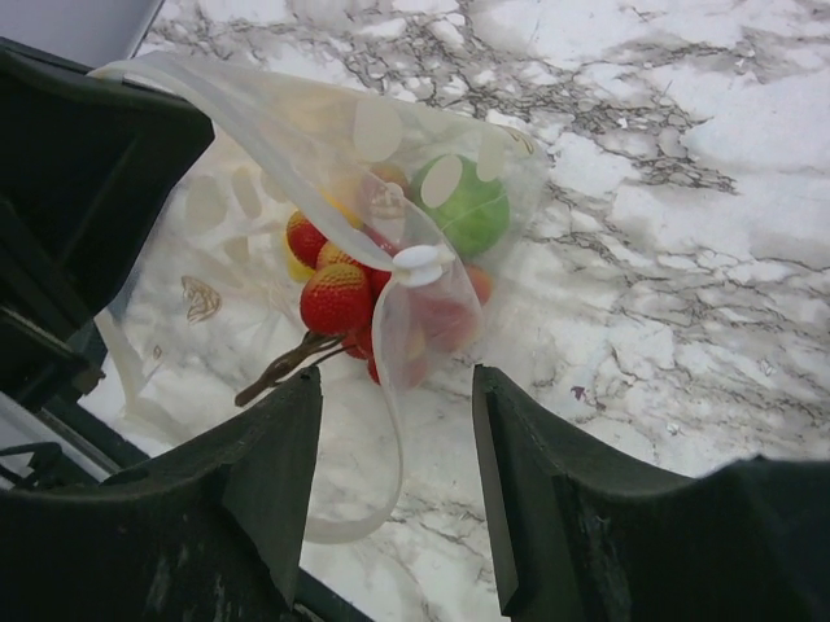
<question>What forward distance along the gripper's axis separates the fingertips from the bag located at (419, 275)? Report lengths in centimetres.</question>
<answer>4.6</answer>
